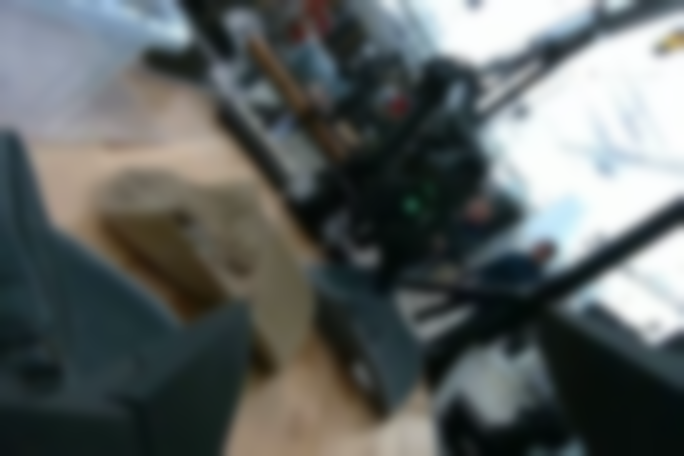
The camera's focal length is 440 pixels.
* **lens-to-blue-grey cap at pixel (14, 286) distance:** 20.2 cm
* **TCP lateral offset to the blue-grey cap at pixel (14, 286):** 17.6 cm to the left
